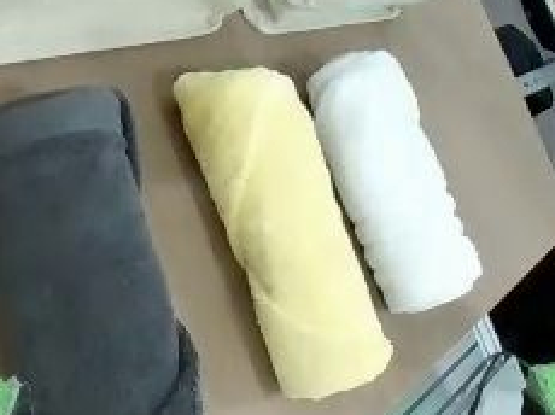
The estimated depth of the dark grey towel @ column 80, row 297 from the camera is 38.8 cm.
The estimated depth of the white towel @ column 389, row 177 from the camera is 66.2 cm.
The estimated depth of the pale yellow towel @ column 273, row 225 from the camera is 53.8 cm.
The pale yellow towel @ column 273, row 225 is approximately 7.5 cm in width.
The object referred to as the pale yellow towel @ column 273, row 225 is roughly 21.4 cm long.
